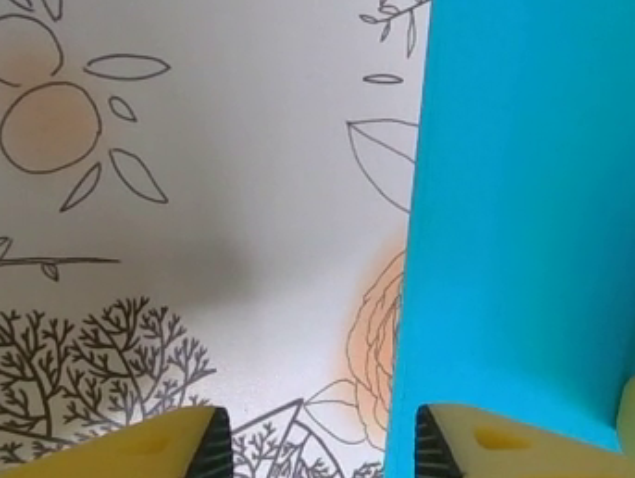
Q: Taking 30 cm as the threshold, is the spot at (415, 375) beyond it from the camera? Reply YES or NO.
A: NO
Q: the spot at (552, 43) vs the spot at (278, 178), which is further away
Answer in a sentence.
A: Of the spot at (552, 43) and the spot at (278, 178), the one sitting further away is the spot at (552, 43).
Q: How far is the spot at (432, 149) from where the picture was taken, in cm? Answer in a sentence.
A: From the viewpoint of this photo, the spot at (432, 149) is 12.4 cm away.
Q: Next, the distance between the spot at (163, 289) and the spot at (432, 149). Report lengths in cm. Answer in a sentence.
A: The actual distance between the spot at (163, 289) and the spot at (432, 149) is close to 5.2 cm.
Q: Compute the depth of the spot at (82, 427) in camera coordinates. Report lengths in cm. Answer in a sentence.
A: The camera is separated from the spot at (82, 427) by 10.1 cm.
